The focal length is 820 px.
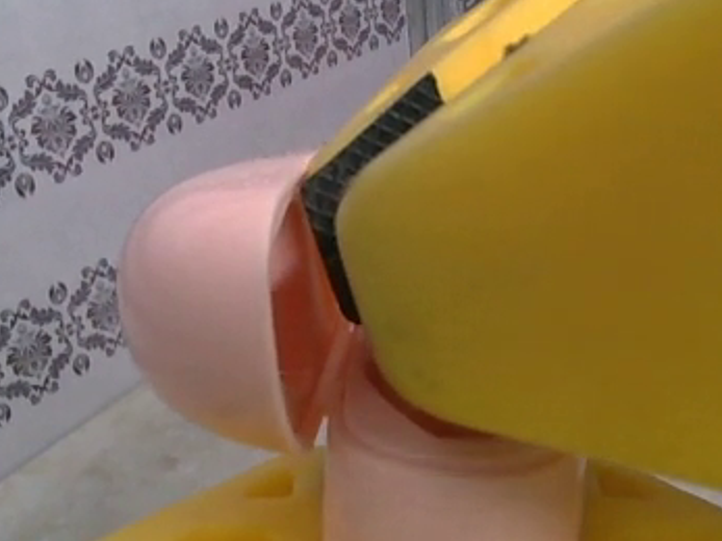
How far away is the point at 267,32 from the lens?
0.65 metres

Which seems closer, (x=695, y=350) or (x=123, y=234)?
(x=695, y=350)

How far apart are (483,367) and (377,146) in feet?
0.09

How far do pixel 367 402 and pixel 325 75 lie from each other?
0.68 metres

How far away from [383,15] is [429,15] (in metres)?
0.05

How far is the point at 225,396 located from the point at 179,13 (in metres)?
0.56

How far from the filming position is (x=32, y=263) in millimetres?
536

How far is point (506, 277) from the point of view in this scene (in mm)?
45

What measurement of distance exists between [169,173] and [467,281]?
1.904 ft

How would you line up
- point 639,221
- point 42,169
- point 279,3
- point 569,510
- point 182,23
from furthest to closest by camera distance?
1. point 279,3
2. point 182,23
3. point 42,169
4. point 569,510
5. point 639,221

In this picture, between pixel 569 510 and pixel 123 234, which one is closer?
pixel 569 510

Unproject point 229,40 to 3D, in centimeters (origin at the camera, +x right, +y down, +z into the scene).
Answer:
(-9.9, -17.5, 62.0)

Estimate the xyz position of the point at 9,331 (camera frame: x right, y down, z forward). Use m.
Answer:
(-0.218, 0.037, 0.535)

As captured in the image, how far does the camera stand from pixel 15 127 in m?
0.51

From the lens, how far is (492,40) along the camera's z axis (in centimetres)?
7.2

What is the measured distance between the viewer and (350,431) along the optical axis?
6.0 cm

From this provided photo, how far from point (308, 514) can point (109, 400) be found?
1.858 feet

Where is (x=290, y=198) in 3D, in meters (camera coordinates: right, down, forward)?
(-0.006, -0.006, 0.066)

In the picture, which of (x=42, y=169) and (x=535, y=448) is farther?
(x=42, y=169)

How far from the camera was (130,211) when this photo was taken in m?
0.59

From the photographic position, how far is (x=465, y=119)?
1.75 inches

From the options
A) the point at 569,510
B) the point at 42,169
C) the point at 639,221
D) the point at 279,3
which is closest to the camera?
the point at 639,221

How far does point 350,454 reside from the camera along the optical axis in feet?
0.20
